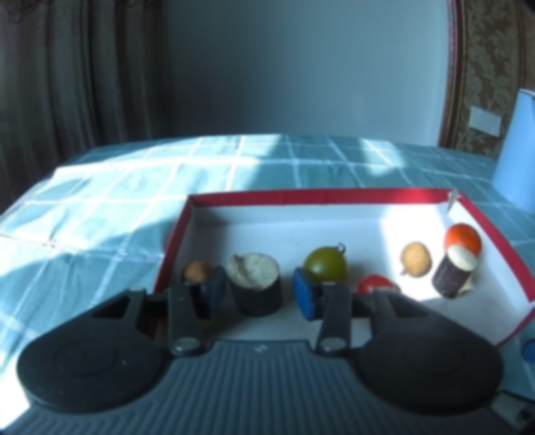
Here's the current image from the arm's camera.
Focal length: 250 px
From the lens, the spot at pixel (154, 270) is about 19 centimetres away.
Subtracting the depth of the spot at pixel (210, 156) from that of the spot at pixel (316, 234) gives -16 centimetres.
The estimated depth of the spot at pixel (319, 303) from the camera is 10 centimetres.
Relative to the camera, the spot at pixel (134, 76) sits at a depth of 85 centimetres.
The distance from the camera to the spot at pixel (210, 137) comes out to 50 centimetres.
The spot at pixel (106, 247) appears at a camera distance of 21 centimetres.
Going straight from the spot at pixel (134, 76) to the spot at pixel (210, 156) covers 81 centimetres.
